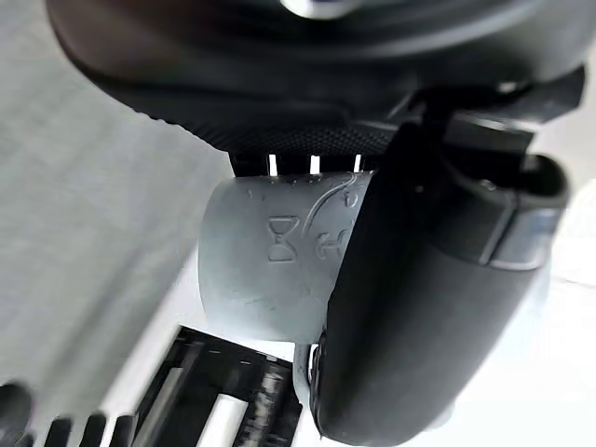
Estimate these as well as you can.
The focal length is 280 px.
Depth of the surface at (x=363, y=174) minus depth of the surface at (x=371, y=100), in cm? No need to be exact.
=> 4
Checking: how far is the surface at (x=467, y=179) from my camera right now, in cm? No need to be exact.
=> 4
i need the depth for the surface at (x=512, y=101)
Report lengths in cm. No need to be exact.
=> 4
The surface at (x=229, y=259): more than 10 cm from the lens or not?
=> no
